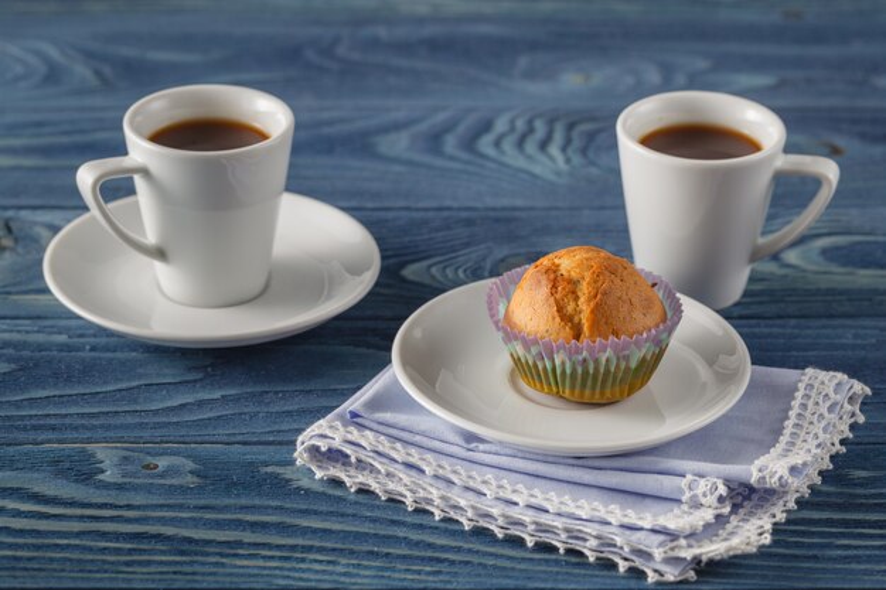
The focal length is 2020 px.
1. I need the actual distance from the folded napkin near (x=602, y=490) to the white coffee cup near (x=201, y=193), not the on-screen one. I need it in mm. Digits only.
196
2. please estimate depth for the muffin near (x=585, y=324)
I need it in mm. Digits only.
711
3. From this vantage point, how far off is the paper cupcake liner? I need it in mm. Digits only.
703
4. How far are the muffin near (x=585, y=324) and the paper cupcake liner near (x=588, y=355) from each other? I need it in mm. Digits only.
13
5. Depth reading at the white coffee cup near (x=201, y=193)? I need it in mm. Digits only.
762
